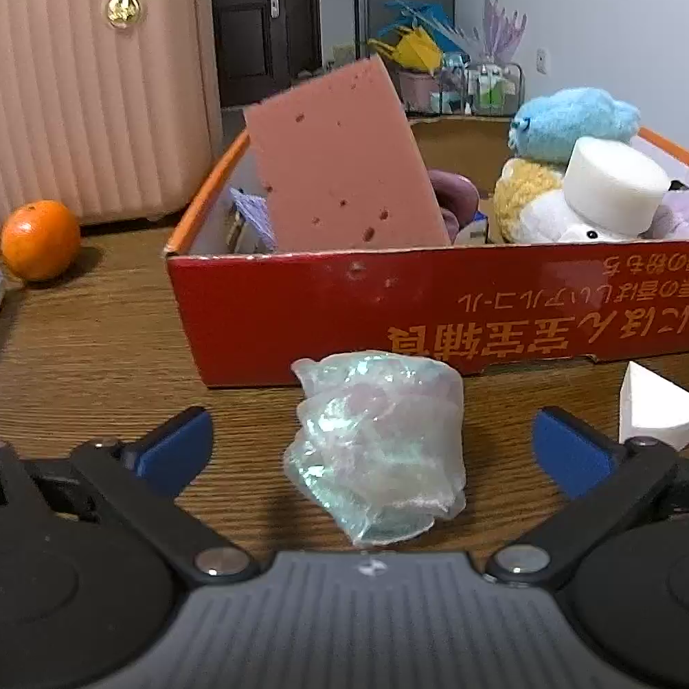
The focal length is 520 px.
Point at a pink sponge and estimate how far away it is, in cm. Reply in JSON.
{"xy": [343, 163], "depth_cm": 21.2}
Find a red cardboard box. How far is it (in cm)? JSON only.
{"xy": [481, 306], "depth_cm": 21.0}
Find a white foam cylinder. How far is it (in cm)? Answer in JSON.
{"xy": [615, 187], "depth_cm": 25.0}
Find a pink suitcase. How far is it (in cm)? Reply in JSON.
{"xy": [47, 86], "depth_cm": 31.3}
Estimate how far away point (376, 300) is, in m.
0.205
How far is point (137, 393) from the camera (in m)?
0.228
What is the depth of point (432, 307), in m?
0.209
